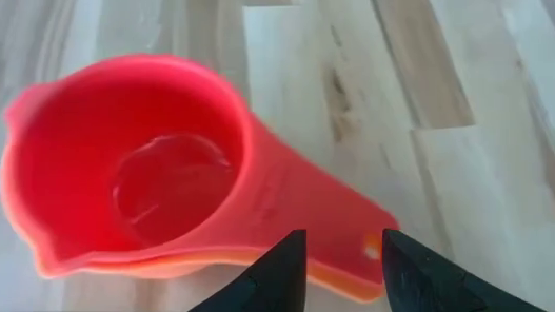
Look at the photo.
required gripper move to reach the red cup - Left: 8.5 cm, up: 0.0 cm, forward: 5.3 cm
